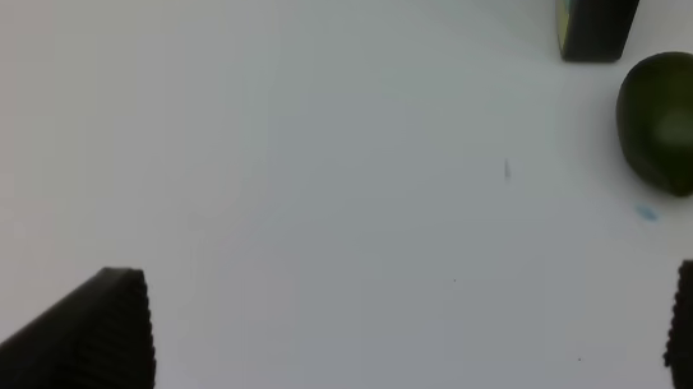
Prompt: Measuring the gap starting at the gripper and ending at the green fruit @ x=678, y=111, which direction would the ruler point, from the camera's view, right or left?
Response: right

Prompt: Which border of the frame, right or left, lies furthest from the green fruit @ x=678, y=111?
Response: left

